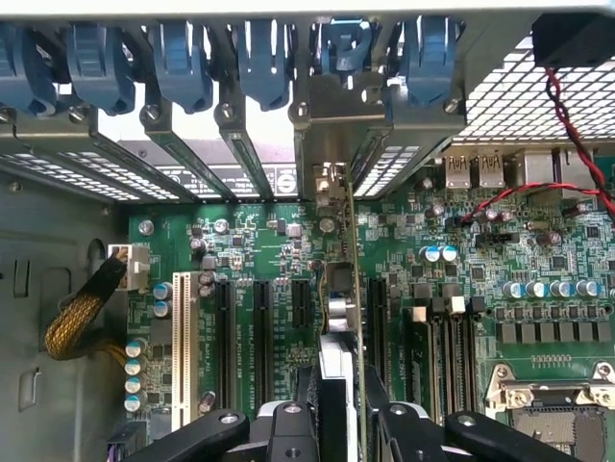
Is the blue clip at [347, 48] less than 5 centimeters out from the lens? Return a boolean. false
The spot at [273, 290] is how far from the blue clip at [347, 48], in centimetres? 13.9 centimeters
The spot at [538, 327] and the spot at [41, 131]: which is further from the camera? the spot at [538, 327]
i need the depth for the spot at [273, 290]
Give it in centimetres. 20.7 centimeters
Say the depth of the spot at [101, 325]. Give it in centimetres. 18.8 centimeters
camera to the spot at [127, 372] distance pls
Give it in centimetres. 19.5 centimeters
